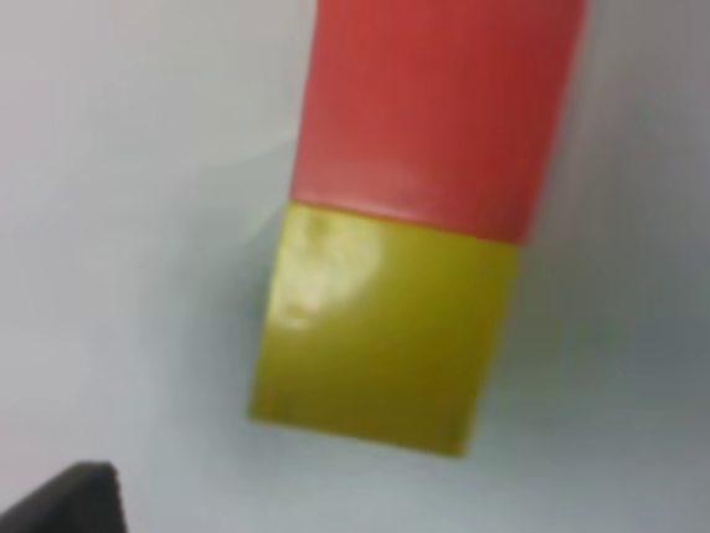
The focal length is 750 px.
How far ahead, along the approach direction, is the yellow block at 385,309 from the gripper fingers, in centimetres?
Approximately 1.9 cm
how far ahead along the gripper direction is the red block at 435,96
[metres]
Approximately 0.028 m
